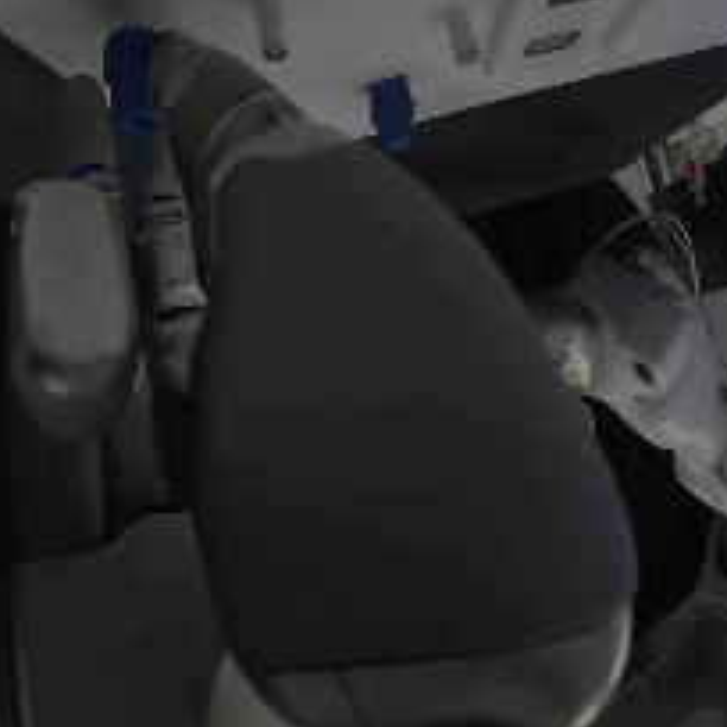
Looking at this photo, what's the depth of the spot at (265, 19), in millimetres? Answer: Measured from the camera, the spot at (265, 19) is 120 millimetres away.
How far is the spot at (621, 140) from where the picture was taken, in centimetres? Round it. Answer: The spot at (621, 140) appears at a camera distance of 44 centimetres.
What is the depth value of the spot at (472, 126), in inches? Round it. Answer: The spot at (472, 126) has a depth from the camera of 12 inches.
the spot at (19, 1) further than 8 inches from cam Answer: No.
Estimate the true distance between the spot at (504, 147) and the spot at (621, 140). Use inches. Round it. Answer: The real-world distance between the spot at (504, 147) and the spot at (621, 140) is approximately 7 inches.
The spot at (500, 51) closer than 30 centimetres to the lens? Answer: Yes.
